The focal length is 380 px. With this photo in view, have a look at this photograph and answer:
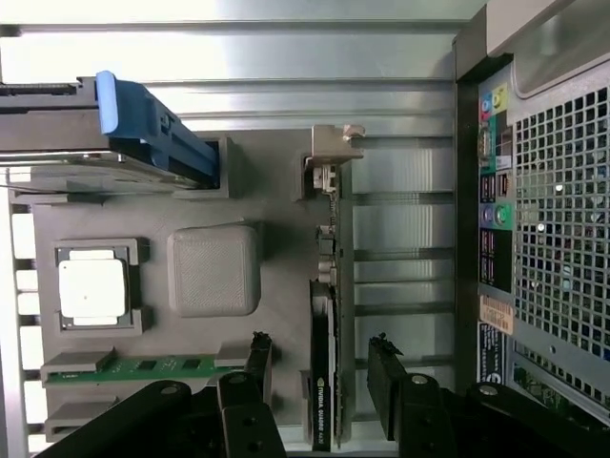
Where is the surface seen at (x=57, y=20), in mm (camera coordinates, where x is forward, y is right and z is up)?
(253, -168, 145)

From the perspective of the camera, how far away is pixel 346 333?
0.27m

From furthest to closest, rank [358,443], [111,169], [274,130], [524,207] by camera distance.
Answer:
[358,443] → [274,130] → [524,207] → [111,169]

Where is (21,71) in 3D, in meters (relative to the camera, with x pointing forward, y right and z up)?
(0.256, -0.195, 0.112)

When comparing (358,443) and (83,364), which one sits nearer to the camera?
(83,364)

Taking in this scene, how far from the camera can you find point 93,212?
0.833ft

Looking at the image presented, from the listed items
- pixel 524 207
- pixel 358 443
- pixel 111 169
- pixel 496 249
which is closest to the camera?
pixel 111 169

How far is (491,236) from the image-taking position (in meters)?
0.24

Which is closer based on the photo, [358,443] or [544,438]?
[544,438]

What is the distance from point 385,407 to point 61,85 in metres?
0.14

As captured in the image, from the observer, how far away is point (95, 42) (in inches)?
10.06

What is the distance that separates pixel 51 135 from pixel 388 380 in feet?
0.40

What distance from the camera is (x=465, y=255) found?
253 mm

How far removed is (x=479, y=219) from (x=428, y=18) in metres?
0.14

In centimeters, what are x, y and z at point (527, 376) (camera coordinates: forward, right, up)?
(23.7, 14.2, -9.1)

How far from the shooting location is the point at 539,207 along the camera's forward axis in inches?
7.51

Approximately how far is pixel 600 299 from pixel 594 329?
0.56 inches

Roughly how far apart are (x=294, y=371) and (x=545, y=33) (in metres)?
0.25

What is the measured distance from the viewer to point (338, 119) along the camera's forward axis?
0.863 feet

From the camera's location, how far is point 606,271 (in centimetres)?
15.0

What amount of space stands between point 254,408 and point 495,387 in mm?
65

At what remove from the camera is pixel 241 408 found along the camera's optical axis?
89 millimetres

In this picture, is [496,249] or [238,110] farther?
[238,110]
